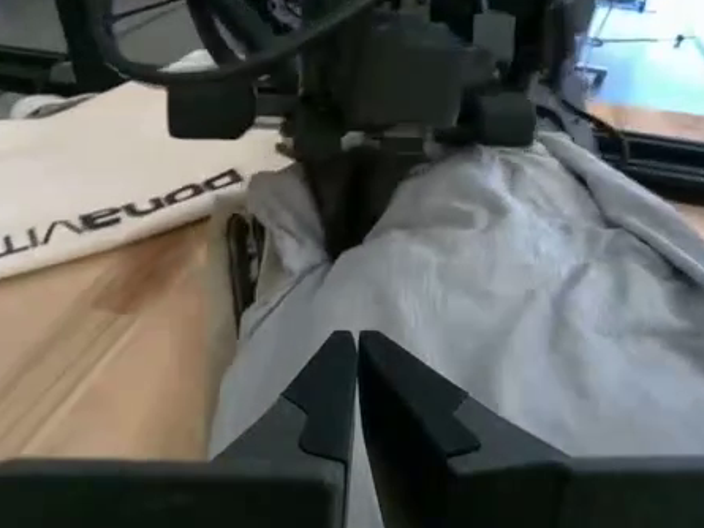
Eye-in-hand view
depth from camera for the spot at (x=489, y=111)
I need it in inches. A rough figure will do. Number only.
11
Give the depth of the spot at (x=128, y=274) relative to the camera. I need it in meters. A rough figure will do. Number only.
0.31
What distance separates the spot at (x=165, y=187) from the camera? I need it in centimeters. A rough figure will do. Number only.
36
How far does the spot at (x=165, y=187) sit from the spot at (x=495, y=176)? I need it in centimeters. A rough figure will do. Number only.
23
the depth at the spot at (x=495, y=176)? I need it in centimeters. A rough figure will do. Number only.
27
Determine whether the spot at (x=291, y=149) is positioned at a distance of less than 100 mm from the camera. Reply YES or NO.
NO
